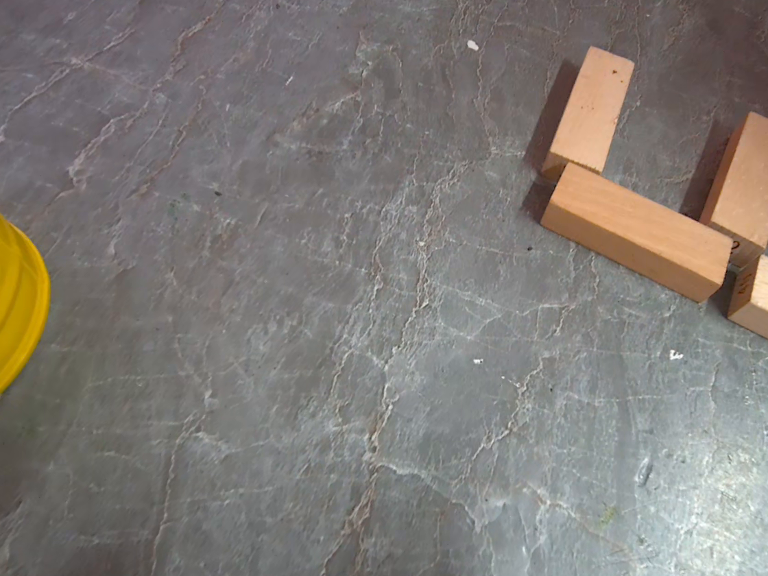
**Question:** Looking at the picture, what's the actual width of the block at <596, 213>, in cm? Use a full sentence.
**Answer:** The block at <596, 213> is approximately 3 centimetres in width.

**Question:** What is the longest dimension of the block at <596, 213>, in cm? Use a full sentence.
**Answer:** The maximum extent of the block at <596, 213> is roughly 8 centimetres.

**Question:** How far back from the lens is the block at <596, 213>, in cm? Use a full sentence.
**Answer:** The distance from the camera to the block at <596, 213> comes out to 19 centimetres.

